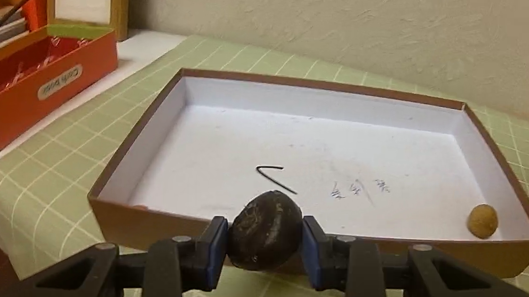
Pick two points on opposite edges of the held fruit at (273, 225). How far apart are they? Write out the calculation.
True size: about 3.6 cm
Edge pixels: (234, 265), (296, 204)
Size in the image = sqrt((296 - 234)^2 + (265 - 204)^2) = 87 px
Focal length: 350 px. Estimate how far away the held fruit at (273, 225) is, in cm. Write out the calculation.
Distance from the camera = focal length * true size / size in the image = 350 * 3.6 / 87 = 14.5 cm
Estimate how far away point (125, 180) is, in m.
0.26
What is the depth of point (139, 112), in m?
0.38
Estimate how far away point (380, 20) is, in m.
0.49
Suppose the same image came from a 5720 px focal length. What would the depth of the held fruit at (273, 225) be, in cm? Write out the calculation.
Distance from the camera = focal length * true size / size in the image = 5720 * 3.6 / 87 = 236.7 cm
